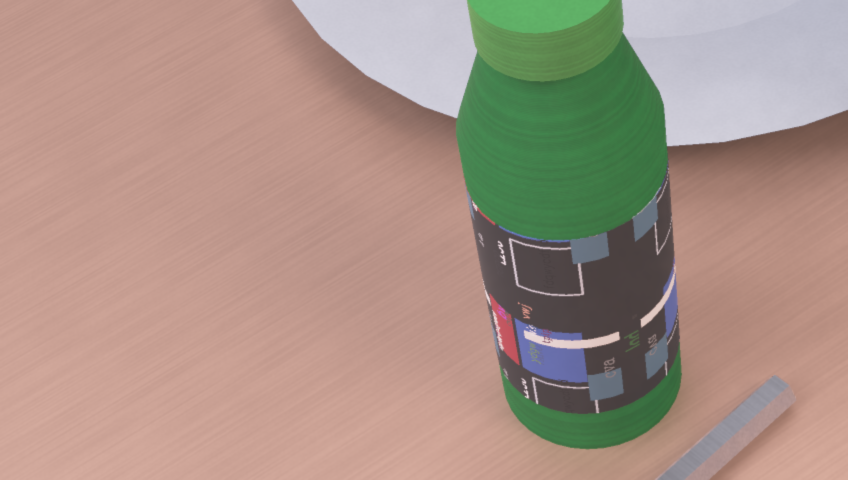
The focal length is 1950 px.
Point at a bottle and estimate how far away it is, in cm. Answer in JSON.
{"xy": [572, 219], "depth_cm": 39.7}
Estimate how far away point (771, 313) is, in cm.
48.0
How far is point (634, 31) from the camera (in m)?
0.54
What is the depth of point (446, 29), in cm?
54.4
